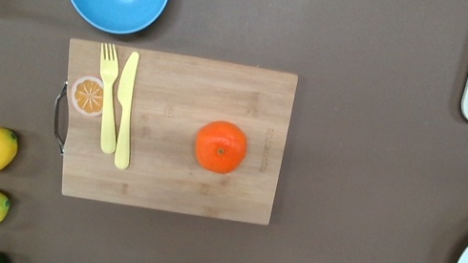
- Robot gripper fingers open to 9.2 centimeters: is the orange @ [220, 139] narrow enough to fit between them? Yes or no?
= yes
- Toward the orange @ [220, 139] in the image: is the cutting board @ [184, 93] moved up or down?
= down
